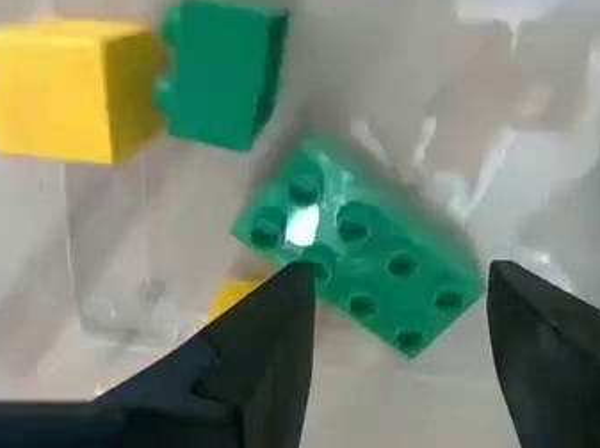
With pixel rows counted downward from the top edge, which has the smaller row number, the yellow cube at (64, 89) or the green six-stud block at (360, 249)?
The yellow cube
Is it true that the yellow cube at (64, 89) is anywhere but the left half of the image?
No
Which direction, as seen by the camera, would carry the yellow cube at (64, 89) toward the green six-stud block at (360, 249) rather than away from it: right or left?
Right
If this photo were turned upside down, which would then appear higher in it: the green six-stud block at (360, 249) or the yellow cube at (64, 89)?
The green six-stud block
